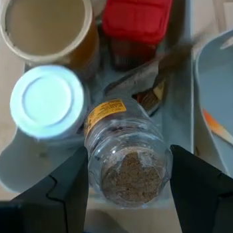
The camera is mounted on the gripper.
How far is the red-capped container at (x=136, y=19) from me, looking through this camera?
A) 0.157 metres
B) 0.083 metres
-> A) 0.157 metres
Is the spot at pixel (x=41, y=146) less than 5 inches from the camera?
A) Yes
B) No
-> B) No
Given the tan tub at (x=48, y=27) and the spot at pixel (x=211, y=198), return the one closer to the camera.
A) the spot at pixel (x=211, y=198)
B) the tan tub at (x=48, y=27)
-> A) the spot at pixel (x=211, y=198)
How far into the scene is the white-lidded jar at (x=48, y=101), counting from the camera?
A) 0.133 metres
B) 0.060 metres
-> A) 0.133 metres
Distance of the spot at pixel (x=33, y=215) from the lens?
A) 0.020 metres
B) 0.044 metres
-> B) 0.044 metres
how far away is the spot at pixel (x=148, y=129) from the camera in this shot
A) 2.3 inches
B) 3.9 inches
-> B) 3.9 inches
